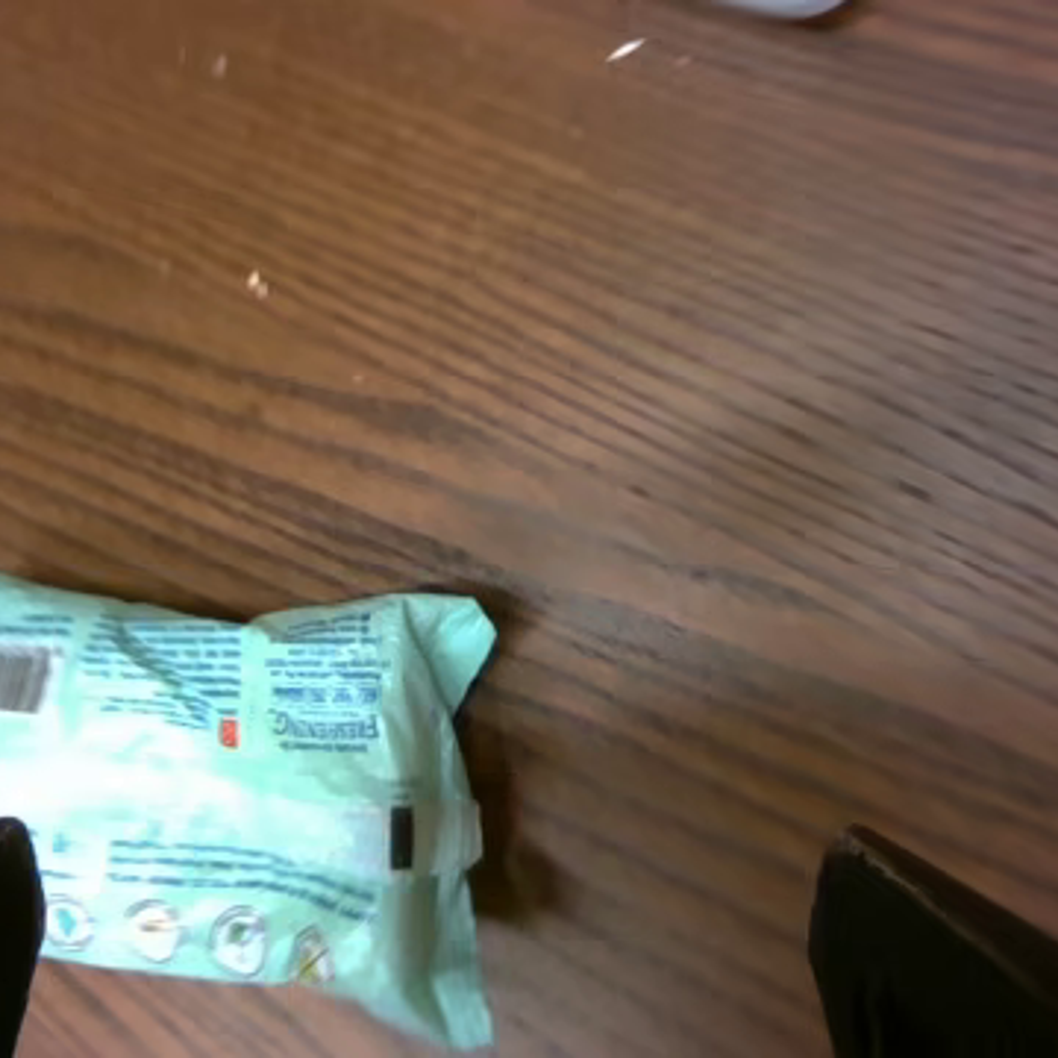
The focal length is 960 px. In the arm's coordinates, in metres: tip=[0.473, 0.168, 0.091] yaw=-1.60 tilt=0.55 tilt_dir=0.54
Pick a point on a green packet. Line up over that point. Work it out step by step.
Green packet: at (216, 759)
Spot straight below the gripper: (577, 718)
Offset right in the image ≈ -0.062 m
Offset up in the image ≈ -0.006 m
Image right, in the arm's axes = (cos(yaw), sin(yaw)) = (cos(-1.60), sin(-1.60)) = (-0.029, -1.000)
Image up, in the arm's axes = (-sin(yaw), cos(yaw)) = (1.000, -0.029)
Move = offset right × image right + offset up × image up = -0.062 × (-0.029, -1.000) + (-0.006) × (1.000, -0.029) = (-0.004, 0.062) m
Target = tip + move = (0.473, 0.168) + (-0.004, 0.062) = (0.469, 0.230) m
Distance to move = √((-0.004)² + 0.062²) = 0.062 m
Lined up before the move (within 0.02 m)? 0.062 ≥ 0.02, so no
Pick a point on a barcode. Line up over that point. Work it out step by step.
Barcode: at (7, 665)
Spot straight below the gripper: (577, 718)
Offset right in the image ≈ -0.108 m
Offset up in the image ≈ 0.009 m
Image right, in the arm's axes = (cos(yaw), sin(yaw)) = (cos(-1.60), sin(-1.60)) = (-0.029, -1.000)
Image up, in the arm's axes = (-sin(yaw), cos(yaw)) = (1.000, -0.029)
Move = offset right × image right + offset up × image up = -0.108 × (-0.029, -1.000) + 0.009 × (1.000, -0.029) = (0.012, 0.108) m
Target = tip + move = (0.473, 0.168) + (0.012, 0.108) = (0.485, 0.276) m
Distance to move = √(0.012² + 0.108²) = 0.109 m
Lined up before the move (within 0.02 m)? 0.109 ≥ 0.02, so no
